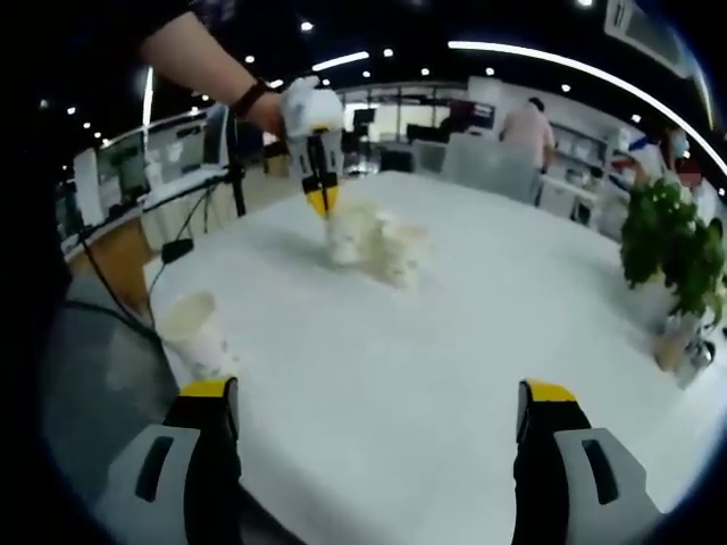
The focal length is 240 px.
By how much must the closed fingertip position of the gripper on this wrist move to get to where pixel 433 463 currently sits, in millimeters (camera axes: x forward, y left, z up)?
(30, -39, -107)

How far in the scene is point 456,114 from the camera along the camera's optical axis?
2290 millimetres

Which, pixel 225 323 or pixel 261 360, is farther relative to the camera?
pixel 225 323

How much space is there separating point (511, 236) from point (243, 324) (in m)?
0.633

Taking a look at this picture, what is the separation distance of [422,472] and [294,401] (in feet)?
0.455

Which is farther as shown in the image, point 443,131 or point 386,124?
point 386,124

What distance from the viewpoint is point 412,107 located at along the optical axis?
4368 mm

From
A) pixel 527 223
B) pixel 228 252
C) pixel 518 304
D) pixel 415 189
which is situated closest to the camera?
pixel 518 304

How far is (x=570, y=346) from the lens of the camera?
10.00 inches

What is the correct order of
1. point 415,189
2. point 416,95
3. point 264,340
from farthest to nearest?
point 416,95, point 415,189, point 264,340

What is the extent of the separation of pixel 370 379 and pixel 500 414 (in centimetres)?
14.3

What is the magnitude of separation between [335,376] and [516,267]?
40.0 centimetres

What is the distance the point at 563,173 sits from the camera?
3.098 m

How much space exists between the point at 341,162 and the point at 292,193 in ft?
11.859

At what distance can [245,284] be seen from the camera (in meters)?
0.366

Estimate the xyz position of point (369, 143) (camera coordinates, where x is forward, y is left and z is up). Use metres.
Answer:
(4.573, 0.107, 2.818)

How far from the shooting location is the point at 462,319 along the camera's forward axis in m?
0.312

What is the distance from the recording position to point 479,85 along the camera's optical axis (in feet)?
10.855

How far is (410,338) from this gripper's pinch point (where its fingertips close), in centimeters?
16.1

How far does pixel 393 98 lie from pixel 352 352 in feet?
19.353

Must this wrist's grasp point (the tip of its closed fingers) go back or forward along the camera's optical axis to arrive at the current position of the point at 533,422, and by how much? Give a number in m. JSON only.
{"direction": "back", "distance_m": 0.066}

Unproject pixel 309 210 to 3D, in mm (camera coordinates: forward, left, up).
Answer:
(666, 189, 191)

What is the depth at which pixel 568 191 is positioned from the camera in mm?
1834

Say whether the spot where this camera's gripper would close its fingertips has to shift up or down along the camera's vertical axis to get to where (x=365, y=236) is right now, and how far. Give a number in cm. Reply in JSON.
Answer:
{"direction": "up", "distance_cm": 11.7}

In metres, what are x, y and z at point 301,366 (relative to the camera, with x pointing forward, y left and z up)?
(0.245, 0.081, -0.099)

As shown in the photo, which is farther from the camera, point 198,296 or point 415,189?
point 415,189

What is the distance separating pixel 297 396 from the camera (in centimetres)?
21.2
